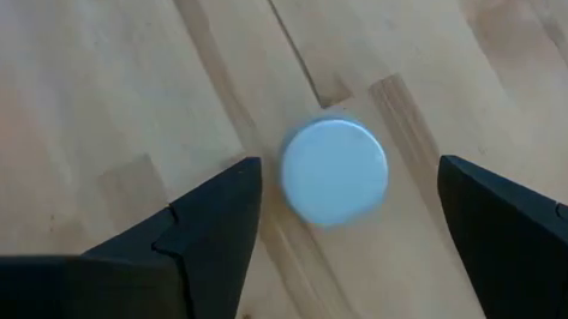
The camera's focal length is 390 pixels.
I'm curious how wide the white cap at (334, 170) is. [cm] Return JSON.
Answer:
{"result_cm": 2.7}
